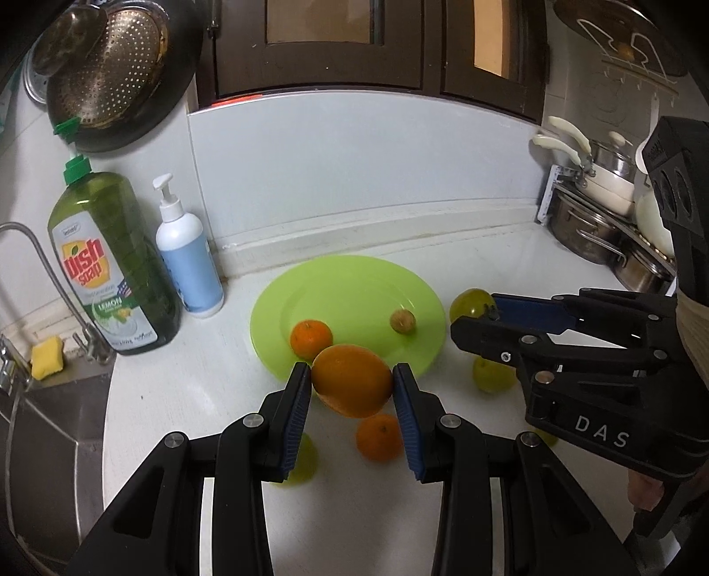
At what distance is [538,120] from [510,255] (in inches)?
16.72

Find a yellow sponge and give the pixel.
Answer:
(47, 357)

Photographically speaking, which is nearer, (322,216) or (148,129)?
(148,129)

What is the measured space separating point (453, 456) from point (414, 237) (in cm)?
43.9

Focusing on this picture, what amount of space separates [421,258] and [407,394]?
1.151 ft

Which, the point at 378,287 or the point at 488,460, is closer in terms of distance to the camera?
the point at 488,460

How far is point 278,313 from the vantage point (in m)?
0.309

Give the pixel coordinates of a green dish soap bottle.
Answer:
(111, 266)

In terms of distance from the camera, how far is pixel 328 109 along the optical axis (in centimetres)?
29.2

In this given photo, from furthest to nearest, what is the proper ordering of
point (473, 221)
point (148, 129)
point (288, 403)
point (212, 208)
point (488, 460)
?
1. point (473, 221)
2. point (212, 208)
3. point (148, 129)
4. point (288, 403)
5. point (488, 460)

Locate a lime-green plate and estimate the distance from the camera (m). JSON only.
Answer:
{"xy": [346, 284], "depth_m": 0.361}

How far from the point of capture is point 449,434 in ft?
0.228

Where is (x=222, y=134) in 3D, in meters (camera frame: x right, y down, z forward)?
(-0.160, -0.206, 0.264)

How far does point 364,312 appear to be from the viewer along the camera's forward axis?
12.77 inches

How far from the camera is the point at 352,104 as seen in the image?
0.297m

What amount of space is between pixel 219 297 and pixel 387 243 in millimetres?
281

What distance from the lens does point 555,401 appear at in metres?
0.060

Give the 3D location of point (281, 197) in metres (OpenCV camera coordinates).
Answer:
(-0.098, -0.144, 0.352)

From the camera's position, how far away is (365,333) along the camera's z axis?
0.981 ft

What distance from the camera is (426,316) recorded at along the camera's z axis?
0.305 m

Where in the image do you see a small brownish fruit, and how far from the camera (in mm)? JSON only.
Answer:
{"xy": [402, 320], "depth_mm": 284}

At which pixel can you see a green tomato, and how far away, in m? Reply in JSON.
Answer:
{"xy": [470, 301], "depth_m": 0.136}

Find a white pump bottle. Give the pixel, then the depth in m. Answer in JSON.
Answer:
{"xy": [188, 262], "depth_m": 0.262}
